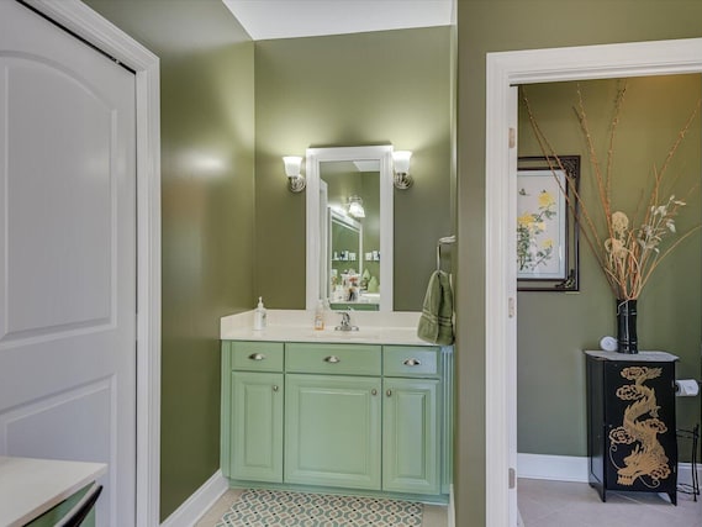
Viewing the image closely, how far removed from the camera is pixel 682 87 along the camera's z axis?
106 inches

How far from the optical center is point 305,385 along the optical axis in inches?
98.2

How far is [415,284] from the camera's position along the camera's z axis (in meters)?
2.92

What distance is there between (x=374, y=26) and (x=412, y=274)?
1676 millimetres

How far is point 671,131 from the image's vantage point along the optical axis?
2692 mm

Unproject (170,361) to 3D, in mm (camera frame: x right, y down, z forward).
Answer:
(-858, 464, 2065)

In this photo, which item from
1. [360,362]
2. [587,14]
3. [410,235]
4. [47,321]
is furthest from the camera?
[410,235]

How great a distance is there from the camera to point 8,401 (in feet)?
4.24

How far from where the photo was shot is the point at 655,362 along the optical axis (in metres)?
2.44

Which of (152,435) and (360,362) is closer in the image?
(152,435)

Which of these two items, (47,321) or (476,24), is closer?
(47,321)

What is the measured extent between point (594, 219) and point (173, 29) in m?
2.64

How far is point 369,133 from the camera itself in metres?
2.98

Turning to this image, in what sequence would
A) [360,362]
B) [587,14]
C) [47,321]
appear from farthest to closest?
[360,362], [587,14], [47,321]

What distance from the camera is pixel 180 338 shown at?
2.14 m

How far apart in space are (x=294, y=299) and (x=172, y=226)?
1.17 meters

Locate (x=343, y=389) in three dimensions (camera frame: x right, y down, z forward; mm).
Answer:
(-42, 715, 2465)

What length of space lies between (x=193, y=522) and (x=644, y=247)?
2965 mm

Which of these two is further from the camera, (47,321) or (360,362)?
(360,362)

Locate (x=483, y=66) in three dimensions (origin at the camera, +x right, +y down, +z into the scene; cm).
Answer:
(56, -83, 183)

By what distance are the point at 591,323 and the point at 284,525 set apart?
2.17m

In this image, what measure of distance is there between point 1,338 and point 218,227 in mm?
1367

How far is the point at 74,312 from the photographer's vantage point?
61.7 inches
